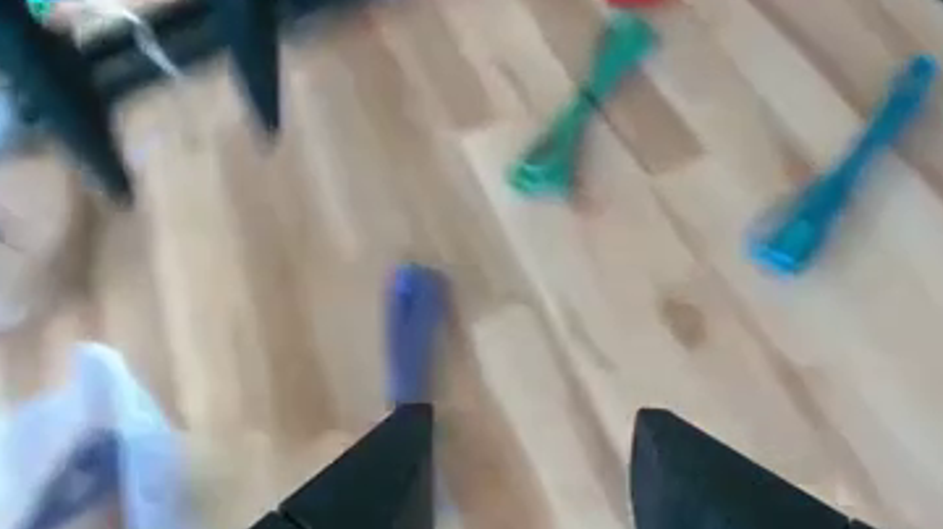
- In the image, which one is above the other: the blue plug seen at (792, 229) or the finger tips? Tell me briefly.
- In the image, the blue plug seen at (792, 229) is above the finger tips.
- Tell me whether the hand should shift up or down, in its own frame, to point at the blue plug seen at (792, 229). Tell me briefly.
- It's down in the gripper's frame.
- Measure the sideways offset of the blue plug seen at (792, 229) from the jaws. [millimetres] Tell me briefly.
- It comes to 169mm right.
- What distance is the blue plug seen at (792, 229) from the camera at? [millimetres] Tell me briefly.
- Estimated at 465mm.
